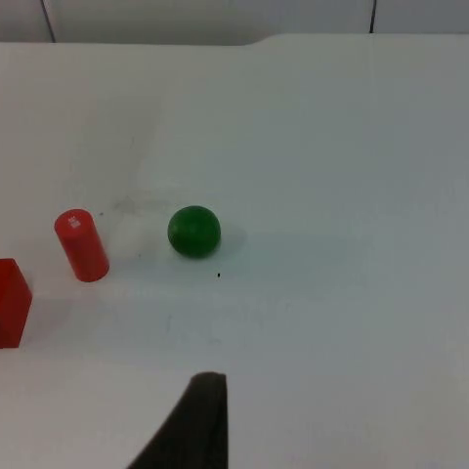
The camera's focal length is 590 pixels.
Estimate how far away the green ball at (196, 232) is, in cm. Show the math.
True span ≈ 4.2 cm
Endpoints: (168, 232), (220, 232)
Apparent span = 220 − 168 = 52 px
Depth = focal length × true span ÷ apparent span = 590 × 4.2 ÷ 52 = 47.7 cm
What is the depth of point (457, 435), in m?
0.402
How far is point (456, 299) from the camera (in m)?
0.474
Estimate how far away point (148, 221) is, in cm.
53.7
